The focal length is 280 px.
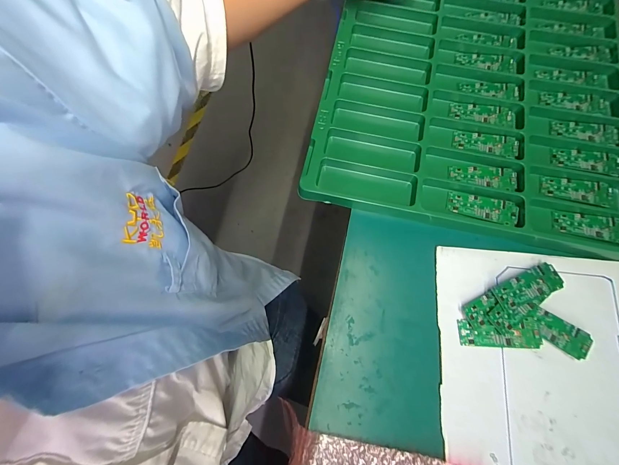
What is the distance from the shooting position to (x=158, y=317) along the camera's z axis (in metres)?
0.188

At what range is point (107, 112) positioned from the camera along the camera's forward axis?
0.595 ft

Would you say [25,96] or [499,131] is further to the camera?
[499,131]

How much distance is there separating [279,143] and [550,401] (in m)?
1.113

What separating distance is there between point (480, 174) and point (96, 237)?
1.211 feet

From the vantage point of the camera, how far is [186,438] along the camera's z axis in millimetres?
260

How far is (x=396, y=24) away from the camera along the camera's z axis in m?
0.401

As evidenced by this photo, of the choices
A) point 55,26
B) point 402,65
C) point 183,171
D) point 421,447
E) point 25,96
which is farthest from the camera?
point 183,171

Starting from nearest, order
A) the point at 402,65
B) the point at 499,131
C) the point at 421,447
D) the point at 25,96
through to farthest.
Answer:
the point at 25,96 → the point at 421,447 → the point at 499,131 → the point at 402,65

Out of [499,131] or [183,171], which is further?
[183,171]

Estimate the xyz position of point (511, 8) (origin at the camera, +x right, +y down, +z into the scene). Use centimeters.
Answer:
(28.3, -31.2, 39.5)

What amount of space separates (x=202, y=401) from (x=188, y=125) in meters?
1.190

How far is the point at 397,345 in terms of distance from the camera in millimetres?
286

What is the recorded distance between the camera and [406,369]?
0.280 metres

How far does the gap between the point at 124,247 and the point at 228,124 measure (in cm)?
111.1

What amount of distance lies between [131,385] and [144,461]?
68 millimetres

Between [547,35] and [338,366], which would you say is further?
[547,35]

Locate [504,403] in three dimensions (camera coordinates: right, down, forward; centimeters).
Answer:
(18.8, 16.4, 27.2)

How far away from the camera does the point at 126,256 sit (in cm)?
17.9

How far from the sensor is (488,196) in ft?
1.054

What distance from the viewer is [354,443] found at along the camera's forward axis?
0.848ft

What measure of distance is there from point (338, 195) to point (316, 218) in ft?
2.363

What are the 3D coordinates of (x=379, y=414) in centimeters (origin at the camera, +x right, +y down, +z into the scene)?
(6.6, 17.2, 26.8)
